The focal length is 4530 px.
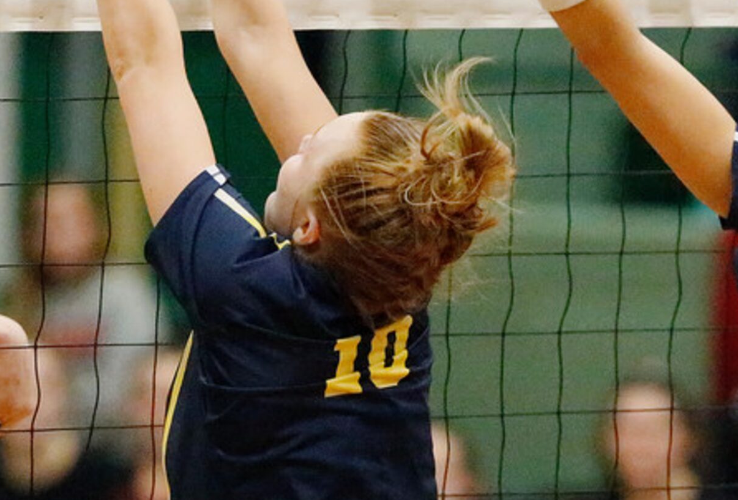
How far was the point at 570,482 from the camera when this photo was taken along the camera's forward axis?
15637 millimetres

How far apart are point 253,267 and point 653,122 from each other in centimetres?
85

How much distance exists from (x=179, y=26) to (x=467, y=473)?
5.77 metres

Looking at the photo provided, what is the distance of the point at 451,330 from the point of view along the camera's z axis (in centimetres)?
1598

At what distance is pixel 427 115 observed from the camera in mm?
16806

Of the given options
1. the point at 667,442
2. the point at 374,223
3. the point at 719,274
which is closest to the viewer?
the point at 374,223

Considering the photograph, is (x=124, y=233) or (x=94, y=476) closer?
(x=94, y=476)

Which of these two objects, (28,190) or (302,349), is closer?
(302,349)

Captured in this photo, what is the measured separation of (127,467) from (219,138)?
204 inches

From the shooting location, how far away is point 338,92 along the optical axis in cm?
1834

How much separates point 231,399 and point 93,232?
983 centimetres

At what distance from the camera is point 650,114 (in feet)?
22.9

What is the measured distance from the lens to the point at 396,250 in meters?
6.38

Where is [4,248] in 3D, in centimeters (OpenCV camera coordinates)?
(-137, 0, 1706)

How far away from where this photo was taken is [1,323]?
7.81m

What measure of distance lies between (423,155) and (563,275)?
9.73 meters

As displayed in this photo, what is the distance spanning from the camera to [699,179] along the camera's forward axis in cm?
698

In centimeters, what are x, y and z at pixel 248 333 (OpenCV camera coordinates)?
(-17, 12, 644)

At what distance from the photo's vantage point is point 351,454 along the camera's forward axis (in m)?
6.51

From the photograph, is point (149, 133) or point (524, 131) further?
point (524, 131)

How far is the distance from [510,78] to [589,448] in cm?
209

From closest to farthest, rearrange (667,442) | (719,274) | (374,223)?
(374,223)
(667,442)
(719,274)

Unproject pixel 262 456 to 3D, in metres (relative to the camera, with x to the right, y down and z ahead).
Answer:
(-0.15, 0.29, 6.46)
